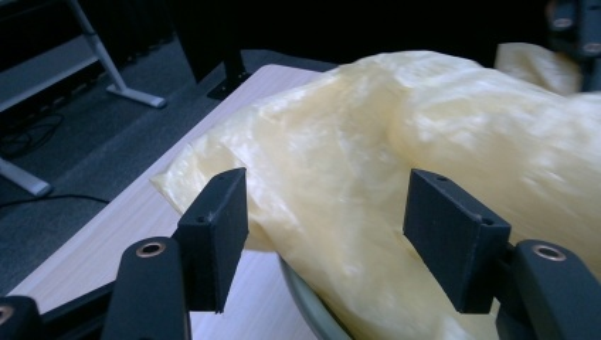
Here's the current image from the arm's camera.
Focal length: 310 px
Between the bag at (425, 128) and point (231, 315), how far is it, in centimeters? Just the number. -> 28.8
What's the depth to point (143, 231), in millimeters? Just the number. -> 413
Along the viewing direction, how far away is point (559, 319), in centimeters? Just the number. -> 4.9
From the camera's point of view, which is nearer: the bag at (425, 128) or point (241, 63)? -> bag at (425, 128)
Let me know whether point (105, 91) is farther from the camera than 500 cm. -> No
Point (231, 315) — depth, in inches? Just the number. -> 12.9
